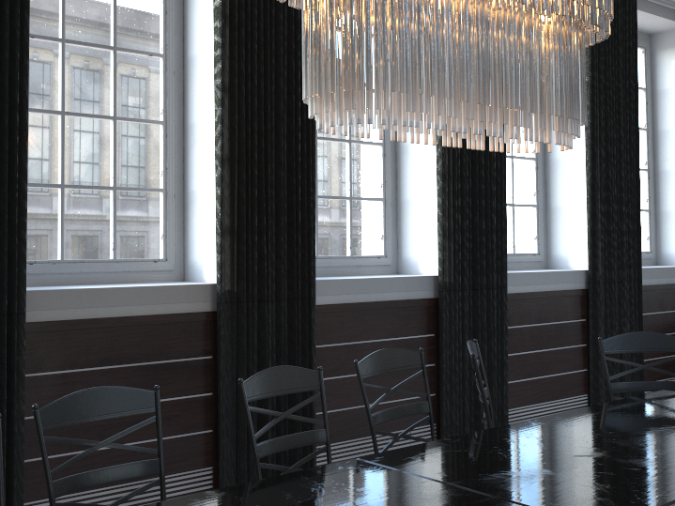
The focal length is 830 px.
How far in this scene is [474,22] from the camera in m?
2.27

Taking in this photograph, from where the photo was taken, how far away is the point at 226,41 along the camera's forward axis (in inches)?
155

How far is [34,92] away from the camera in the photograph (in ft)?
12.3

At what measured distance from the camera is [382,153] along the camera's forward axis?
5167 mm

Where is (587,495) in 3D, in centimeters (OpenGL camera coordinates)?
(68, -66, -235)

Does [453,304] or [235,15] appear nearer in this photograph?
[235,15]

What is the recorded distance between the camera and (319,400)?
4397 millimetres

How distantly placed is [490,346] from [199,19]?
260 cm

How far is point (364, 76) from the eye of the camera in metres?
2.36

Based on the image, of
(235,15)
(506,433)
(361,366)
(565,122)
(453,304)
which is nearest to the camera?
(565,122)

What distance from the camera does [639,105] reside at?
7.16 m

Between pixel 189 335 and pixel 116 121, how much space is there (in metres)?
1.11

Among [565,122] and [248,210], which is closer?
[565,122]

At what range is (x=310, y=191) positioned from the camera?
425 cm

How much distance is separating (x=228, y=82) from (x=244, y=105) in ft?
0.45

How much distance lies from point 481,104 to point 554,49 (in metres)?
0.37

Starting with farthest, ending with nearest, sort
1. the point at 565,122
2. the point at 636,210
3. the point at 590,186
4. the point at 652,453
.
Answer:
the point at 636,210 > the point at 590,186 > the point at 652,453 > the point at 565,122

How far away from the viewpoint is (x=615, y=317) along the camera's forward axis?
606 cm

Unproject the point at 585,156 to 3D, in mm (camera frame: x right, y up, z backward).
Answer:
(1758, 690, -5999)

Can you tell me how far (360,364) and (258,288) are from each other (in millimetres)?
853

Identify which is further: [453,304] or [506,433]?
[453,304]

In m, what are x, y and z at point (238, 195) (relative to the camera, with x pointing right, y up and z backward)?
(-0.47, 0.28, -3.98)

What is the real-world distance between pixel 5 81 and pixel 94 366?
1.26m
